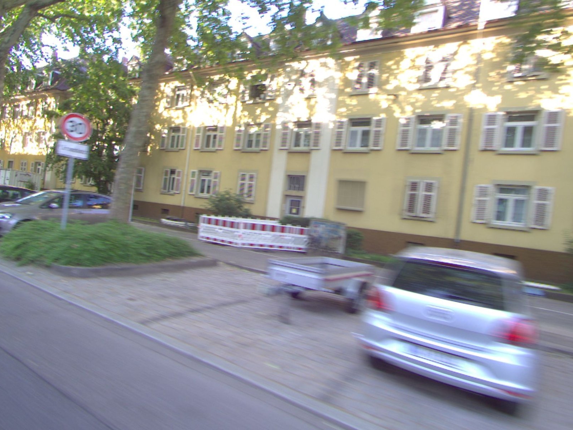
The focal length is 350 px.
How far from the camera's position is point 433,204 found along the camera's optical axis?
15.8 meters

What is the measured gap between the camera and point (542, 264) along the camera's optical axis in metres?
13.6

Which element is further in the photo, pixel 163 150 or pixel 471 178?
pixel 163 150

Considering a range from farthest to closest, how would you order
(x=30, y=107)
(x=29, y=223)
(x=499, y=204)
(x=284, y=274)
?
(x=30, y=107), (x=499, y=204), (x=29, y=223), (x=284, y=274)

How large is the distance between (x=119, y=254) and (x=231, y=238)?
8625mm

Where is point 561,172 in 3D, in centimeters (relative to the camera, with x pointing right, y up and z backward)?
(1049, 155, -1361)

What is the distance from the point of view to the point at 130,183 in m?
9.11

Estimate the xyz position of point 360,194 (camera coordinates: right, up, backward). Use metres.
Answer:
(3.68, 0.96, -17.63)

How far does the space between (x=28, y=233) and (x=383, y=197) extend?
14.0 metres

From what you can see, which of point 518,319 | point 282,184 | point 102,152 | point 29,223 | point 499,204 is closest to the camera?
point 518,319

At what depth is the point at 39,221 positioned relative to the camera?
8.25 m

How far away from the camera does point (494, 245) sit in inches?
569

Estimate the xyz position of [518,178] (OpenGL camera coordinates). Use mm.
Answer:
(9288, 1400, -14272)

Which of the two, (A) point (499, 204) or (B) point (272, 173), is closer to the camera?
(A) point (499, 204)

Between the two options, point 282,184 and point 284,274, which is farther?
point 282,184

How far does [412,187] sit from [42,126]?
35170mm

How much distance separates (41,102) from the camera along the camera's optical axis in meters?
34.6

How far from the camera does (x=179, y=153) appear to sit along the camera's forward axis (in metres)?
24.7

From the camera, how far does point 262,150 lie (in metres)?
21.0

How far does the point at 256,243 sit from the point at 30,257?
7.73 meters

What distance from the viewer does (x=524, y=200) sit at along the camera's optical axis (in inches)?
570

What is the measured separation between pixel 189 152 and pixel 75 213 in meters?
14.0

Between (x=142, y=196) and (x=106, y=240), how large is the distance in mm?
20407
